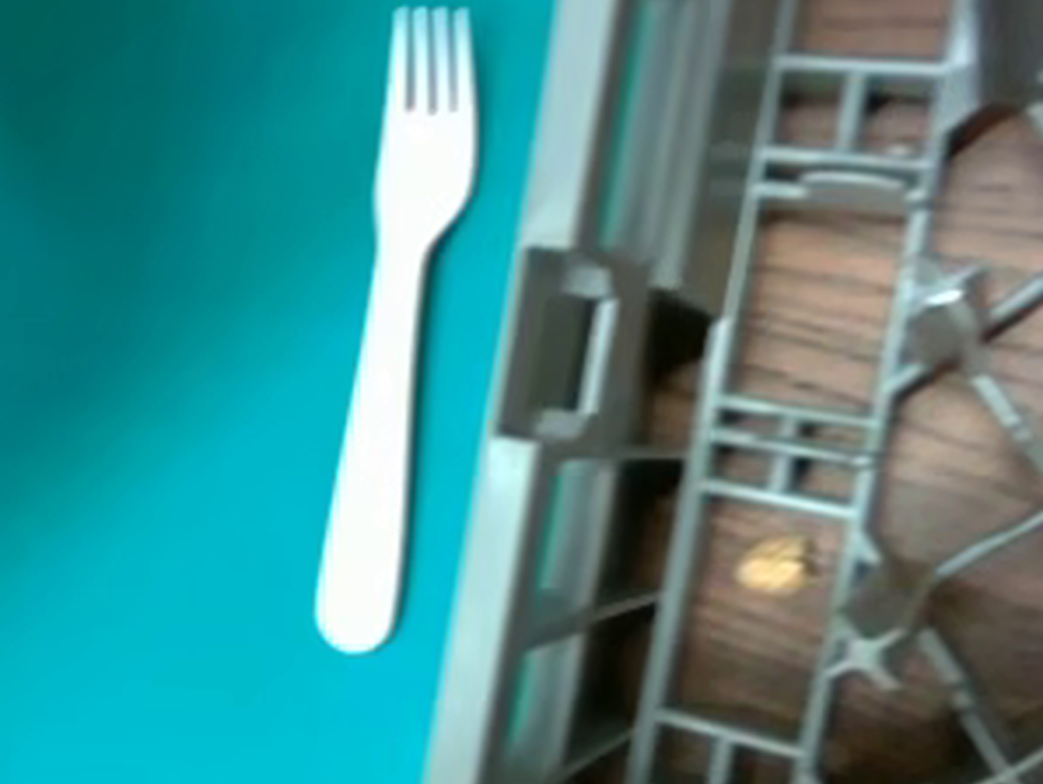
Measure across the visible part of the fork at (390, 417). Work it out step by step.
Real size ≈ 16.2 cm
Endpoints: (359, 654), (445, 12)
Size in the image = √((445 - 359)² + (654 - 12)²) = 648 px
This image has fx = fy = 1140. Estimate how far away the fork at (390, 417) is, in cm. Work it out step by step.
Distance from the camera = focal length · real size / size in the image = 1140 · 16.2 / 648 = 28.5 cm
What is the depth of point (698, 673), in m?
0.262
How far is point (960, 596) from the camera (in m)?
0.242
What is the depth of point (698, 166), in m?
0.205
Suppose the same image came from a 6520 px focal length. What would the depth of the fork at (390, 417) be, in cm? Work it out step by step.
Distance from the camera = focal length · real size / size in the image = 6520 · 16.2 / 648 = 163.0 cm
